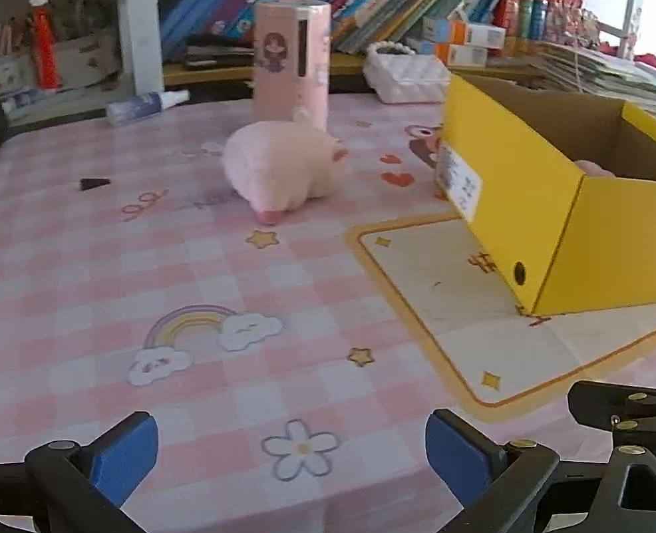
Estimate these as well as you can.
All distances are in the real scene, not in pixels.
As the crow flies, pixel 607,201 to pixel 74,51 is 77 centimetres.
Seen from the camera, pixel 136,462 lies at a depth of 11 centimetres.
Pixel 171,93 has a depth from the camera of 62 centimetres.
The depth at pixel 607,201 is 28 centimetres.
Pixel 169,193 lies at roughly 45 centimetres from the camera.
The estimated distance from pixel 325,309 to pixel 136,462 is 23 centimetres.
Pixel 325,309 is at a depth of 33 centimetres.
